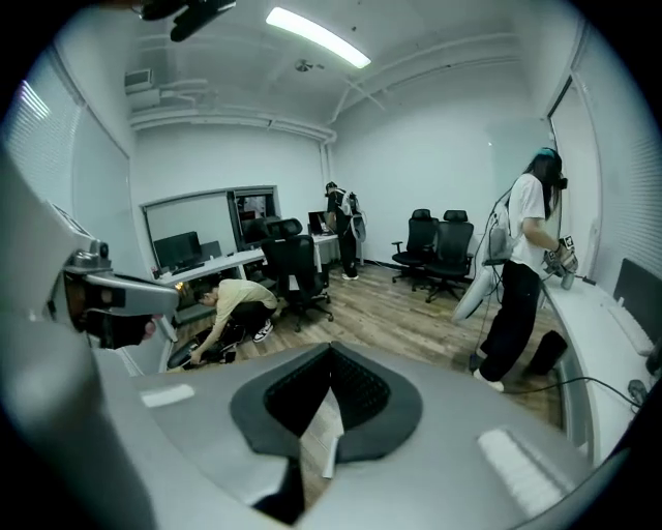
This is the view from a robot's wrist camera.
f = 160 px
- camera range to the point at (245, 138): 2.03m.
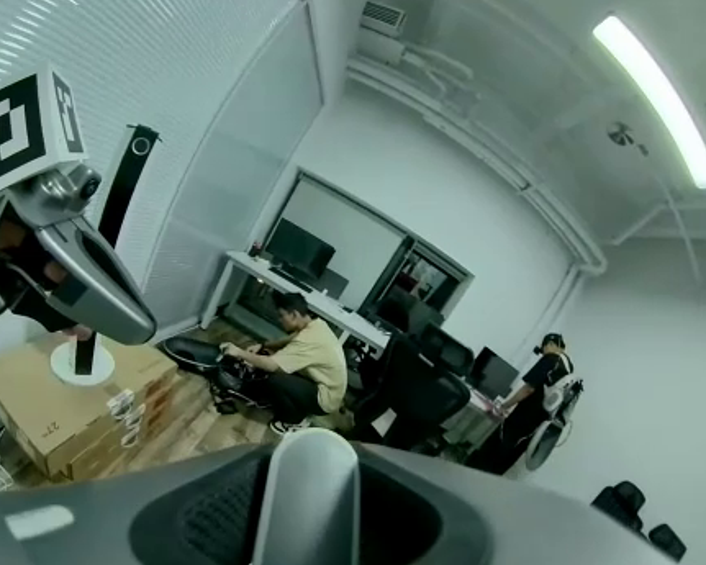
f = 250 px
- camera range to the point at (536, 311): 2.83m.
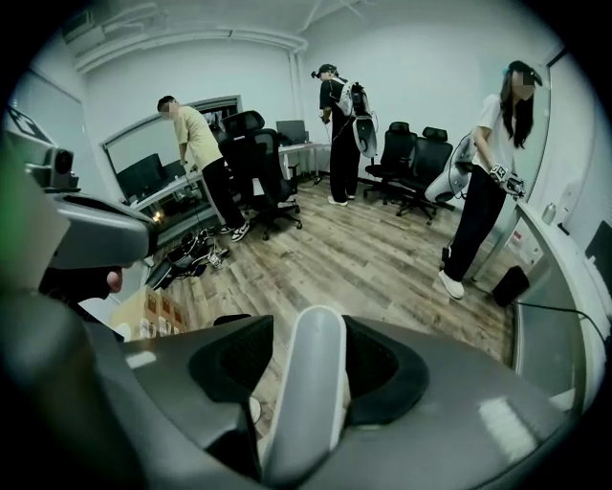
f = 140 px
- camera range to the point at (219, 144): 0.93m.
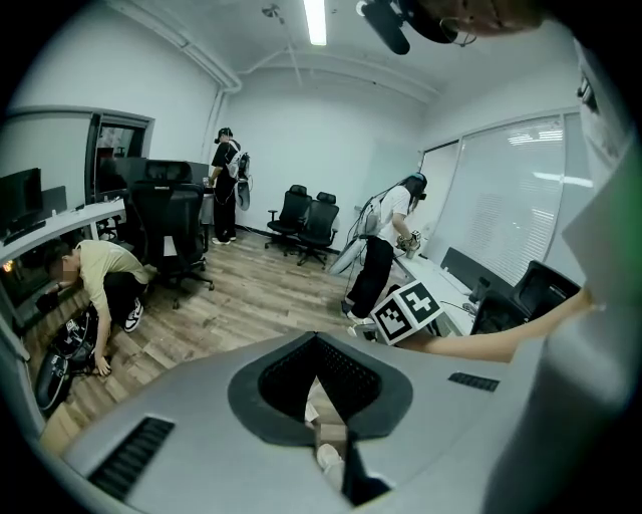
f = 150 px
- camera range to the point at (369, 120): 2.09m.
